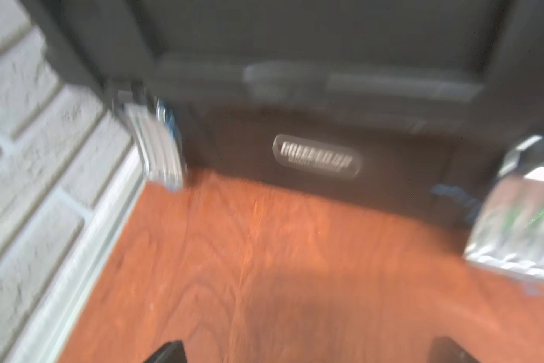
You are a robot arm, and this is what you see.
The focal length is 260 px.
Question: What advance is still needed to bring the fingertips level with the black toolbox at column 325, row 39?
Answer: It's 2.4 inches.

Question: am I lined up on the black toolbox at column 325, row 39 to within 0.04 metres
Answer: no

